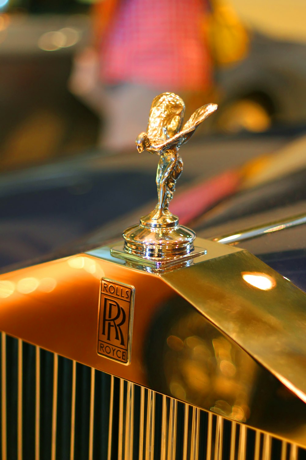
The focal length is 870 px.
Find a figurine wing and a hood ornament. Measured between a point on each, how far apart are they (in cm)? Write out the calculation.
Figurine wing: at (188, 128), depth ≈ 57.3 cm
Hood ornament: at (170, 165), depth ≈ 58.6 cm
Difference across the image ≈ 2.7 cm
Depth difference = 58.6 − 57.3 = 1.3 cm
Straight-line distance = √(difference across the image² + depth difference²) = √(2.7² + 1.3²) = 3.0 cm
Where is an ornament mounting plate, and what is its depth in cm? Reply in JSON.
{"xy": [155, 261], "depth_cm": 55.8}
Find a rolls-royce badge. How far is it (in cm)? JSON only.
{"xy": [115, 320], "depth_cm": 55.6}
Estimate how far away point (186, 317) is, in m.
0.53
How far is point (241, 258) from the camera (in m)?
0.58
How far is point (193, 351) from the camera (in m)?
0.52
